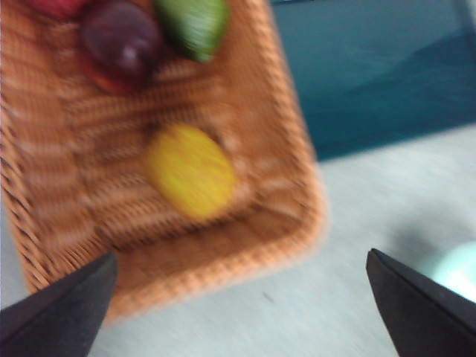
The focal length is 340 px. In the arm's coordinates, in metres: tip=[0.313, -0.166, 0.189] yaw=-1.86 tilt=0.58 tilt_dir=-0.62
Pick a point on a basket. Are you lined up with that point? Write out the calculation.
Basket: at (239, 256)
Spot straight below the gripper: (211, 252)
Error right in the image ≈ 0.017 m
Error up in the image ≈ -0.002 m
Image right, in the arm's axes = (cos(yaw), sin(yaw)) = (cos(-1.86), sin(-1.86)) = (-0.285, -0.958)
Image up, in the arm's axes = (-sin(yaw), cos(yaw)) = (0.958, -0.285)
Move = error right × image right + error up × image up = 0.017 × (-0.285, -0.958) + (-0.002) × (0.958, -0.285) = (-0.007, -0.016) m
Target = tip + move = (0.313, -0.166) + (-0.007, -0.016) = (0.306, -0.182) m
Distance to move = √((-0.007)² + (-0.016)²) = 0.017 m
Lined up (within 0.02 m)? 0.017 < 0.02, so yes
